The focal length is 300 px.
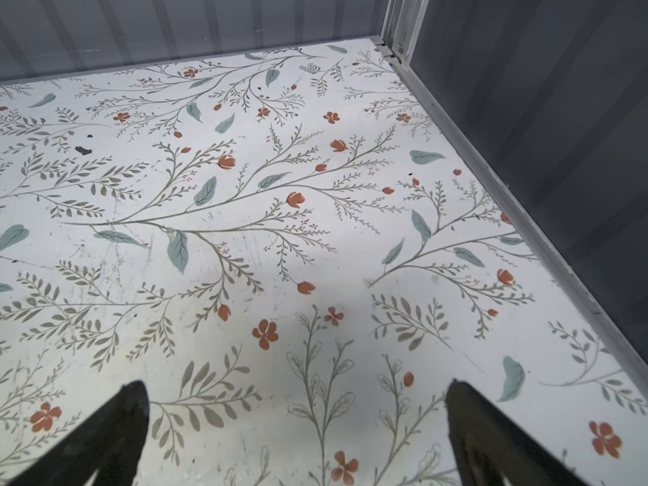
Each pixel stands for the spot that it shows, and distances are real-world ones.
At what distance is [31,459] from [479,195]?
0.342m

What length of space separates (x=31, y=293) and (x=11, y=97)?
9.37 inches

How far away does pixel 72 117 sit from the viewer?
27.8cm

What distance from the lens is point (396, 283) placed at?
0.222m

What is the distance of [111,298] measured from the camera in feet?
0.647

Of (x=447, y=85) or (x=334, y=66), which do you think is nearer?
(x=334, y=66)

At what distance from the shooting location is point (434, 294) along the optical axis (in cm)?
22.1

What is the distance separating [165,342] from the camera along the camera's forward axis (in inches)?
7.38

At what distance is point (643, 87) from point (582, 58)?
0.048 m

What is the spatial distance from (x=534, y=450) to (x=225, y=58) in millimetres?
408

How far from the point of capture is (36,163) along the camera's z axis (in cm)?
24.7

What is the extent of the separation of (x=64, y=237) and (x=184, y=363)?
0.138 metres

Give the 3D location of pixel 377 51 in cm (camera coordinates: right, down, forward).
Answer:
(6.8, -23.2, 38.4)

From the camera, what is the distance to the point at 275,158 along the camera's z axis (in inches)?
10.78

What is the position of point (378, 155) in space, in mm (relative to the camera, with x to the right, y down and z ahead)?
(49, -77, 285)

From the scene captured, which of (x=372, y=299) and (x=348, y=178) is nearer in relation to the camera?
(x=372, y=299)

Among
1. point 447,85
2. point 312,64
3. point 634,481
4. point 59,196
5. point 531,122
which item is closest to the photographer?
point 634,481

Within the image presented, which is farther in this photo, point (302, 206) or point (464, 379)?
point (302, 206)

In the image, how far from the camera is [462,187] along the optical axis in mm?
274

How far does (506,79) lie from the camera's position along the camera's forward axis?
313 mm

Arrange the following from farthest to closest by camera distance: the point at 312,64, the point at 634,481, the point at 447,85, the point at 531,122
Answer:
1. the point at 447,85
2. the point at 312,64
3. the point at 531,122
4. the point at 634,481

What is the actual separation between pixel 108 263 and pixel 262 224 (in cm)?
11.4

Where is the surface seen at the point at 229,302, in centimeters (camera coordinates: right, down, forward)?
(-6.5, 3.8, 20.4)
